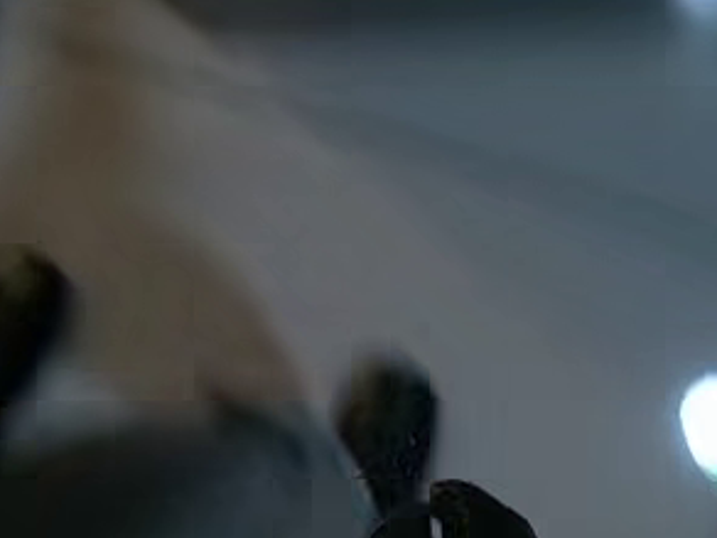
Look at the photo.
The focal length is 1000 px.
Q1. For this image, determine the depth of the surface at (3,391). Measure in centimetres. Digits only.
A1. 69.1

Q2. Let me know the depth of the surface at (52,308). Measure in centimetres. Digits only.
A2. 69.7

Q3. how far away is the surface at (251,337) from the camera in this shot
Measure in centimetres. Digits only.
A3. 66.9

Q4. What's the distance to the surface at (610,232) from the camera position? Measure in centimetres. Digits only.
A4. 63.3

